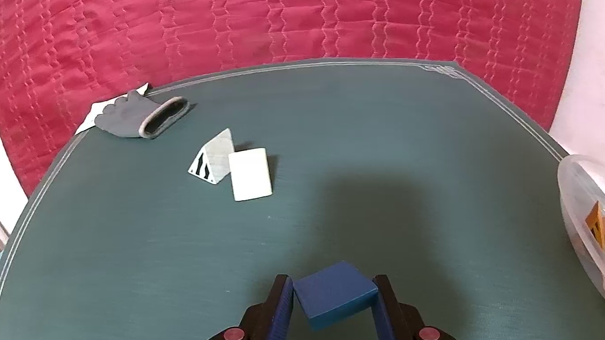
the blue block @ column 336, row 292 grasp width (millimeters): 30
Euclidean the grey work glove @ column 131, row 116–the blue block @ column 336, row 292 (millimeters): 379
